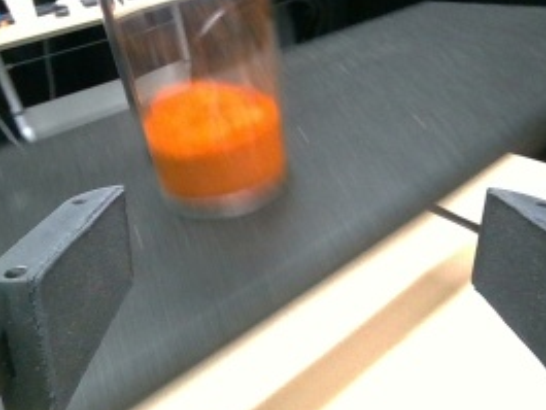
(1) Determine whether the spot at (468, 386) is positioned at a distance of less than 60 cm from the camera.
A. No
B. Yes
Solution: B. Yes
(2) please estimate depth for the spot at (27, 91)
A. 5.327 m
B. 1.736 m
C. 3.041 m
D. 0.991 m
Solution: B. 1.736 m
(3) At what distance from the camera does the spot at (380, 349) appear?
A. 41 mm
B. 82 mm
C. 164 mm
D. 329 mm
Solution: D. 329 mm
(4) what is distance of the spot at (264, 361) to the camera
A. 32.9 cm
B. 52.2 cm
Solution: A. 32.9 cm
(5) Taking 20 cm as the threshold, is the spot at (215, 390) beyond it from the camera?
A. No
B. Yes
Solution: B. Yes
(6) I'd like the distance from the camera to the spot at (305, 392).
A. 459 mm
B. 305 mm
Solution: B. 305 mm
